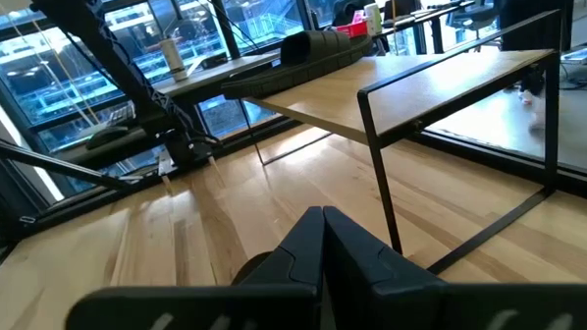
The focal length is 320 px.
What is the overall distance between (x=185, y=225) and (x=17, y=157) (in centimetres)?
39.7

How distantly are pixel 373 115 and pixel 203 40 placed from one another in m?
2.961

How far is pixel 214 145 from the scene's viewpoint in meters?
0.753

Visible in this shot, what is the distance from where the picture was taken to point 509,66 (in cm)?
24.5

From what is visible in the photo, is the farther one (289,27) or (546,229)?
(289,27)

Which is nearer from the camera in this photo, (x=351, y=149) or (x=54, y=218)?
(x=351, y=149)

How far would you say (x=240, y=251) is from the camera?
397mm

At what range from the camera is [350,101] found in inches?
12.33

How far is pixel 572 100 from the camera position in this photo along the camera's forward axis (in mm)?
2087

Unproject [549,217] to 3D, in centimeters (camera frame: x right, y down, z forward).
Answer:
(24.4, 5.0, 29.9)

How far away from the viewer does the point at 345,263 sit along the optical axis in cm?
7.5

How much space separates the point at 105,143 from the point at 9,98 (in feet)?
8.863

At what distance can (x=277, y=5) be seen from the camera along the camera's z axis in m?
3.320

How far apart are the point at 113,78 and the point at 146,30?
250.2 centimetres

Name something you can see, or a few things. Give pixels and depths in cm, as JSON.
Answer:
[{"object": "shelf", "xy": [436, 81], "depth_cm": 26.7}]

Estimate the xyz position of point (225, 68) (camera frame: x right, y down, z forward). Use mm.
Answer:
(-245, -348, 1146)

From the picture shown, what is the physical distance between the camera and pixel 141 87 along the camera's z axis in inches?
23.86

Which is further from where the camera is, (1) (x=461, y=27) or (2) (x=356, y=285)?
(1) (x=461, y=27)
